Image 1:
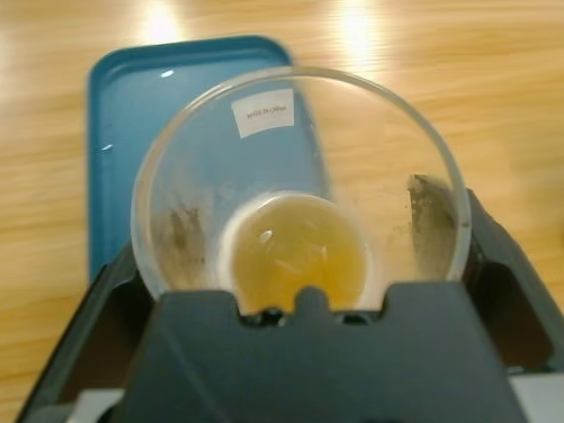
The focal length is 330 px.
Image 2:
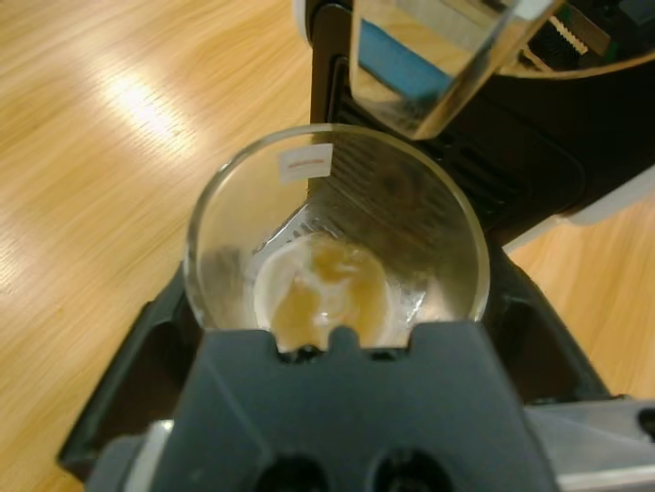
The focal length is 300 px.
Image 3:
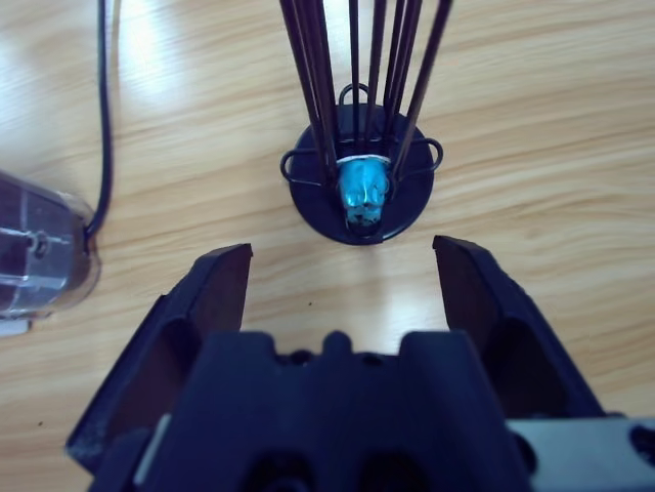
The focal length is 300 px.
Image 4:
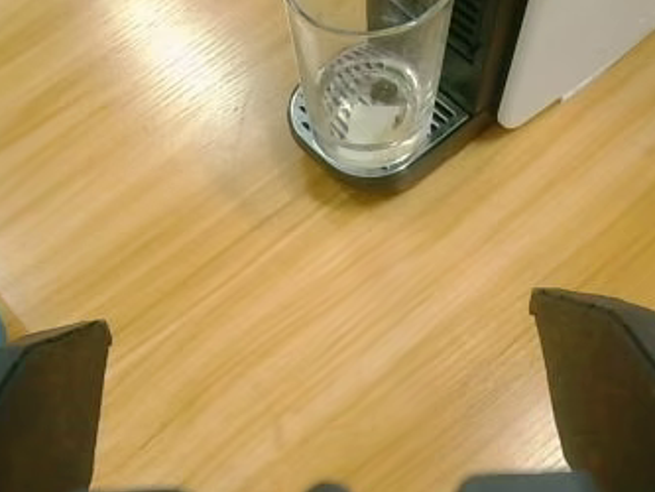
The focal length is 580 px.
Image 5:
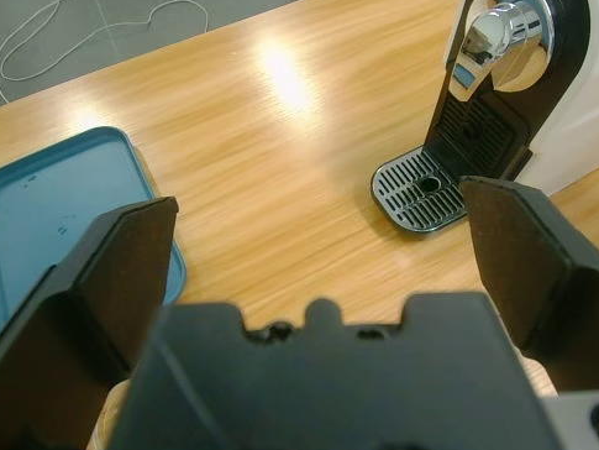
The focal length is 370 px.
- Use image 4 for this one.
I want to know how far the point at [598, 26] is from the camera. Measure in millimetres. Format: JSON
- {"answer_mm": 329}
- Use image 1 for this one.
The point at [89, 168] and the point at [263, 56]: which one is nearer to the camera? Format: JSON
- {"answer": "point at [89, 168]"}
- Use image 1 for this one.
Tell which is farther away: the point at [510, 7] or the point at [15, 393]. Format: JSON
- {"answer": "point at [510, 7]"}
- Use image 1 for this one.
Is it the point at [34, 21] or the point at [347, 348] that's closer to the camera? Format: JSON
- {"answer": "point at [347, 348]"}
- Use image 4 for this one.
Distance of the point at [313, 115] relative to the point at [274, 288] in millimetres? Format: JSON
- {"answer_mm": 87}
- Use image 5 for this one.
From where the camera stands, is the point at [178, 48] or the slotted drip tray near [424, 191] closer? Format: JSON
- {"answer": "slotted drip tray near [424, 191]"}
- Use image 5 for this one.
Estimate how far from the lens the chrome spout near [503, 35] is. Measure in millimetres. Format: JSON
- {"answer_mm": 199}
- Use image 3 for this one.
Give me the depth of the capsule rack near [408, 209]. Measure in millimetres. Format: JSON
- {"answer_mm": 225}
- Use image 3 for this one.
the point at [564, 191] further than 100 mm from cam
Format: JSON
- {"answer": true}
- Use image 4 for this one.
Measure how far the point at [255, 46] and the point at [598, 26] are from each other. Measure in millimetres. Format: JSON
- {"answer_mm": 200}
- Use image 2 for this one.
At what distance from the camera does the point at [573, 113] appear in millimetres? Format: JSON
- {"answer_mm": 61}
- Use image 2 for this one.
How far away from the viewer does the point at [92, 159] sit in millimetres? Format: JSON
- {"answer_mm": 187}
